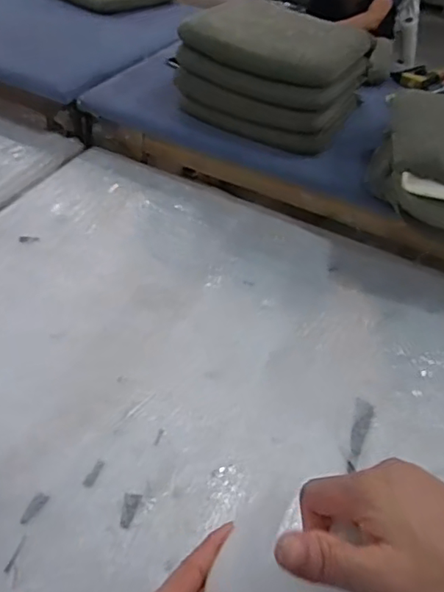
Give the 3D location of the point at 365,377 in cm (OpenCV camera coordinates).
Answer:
(27.4, 15.4, 111.6)

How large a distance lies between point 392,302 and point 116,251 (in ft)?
2.111

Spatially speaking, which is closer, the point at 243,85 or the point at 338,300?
the point at 338,300

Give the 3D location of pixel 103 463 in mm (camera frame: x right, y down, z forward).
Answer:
(-194, 270, 923)

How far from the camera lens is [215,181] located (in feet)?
5.407

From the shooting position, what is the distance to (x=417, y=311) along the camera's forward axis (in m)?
1.288

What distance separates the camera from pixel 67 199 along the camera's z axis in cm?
138.5

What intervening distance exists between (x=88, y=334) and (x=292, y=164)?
785mm

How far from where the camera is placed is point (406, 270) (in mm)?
1400

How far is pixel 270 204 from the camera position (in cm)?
163.5

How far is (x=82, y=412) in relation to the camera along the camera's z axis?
3.213 ft

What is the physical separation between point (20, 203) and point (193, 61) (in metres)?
0.594

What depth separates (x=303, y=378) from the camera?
1098 mm

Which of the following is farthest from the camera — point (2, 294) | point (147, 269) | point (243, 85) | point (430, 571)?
point (243, 85)

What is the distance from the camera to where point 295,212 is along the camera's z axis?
161.3cm

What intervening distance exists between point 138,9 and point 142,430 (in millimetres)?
1761

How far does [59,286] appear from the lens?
117.5 centimetres

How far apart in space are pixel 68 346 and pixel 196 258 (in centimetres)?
37.9

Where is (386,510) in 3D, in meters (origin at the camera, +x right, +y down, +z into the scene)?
(0.095, 0.124, 0.350)

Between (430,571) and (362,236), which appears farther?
(362,236)

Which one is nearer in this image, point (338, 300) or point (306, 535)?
point (306, 535)

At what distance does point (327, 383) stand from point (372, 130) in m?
0.908

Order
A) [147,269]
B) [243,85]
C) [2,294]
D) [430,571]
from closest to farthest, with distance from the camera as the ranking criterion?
[430,571] → [2,294] → [147,269] → [243,85]
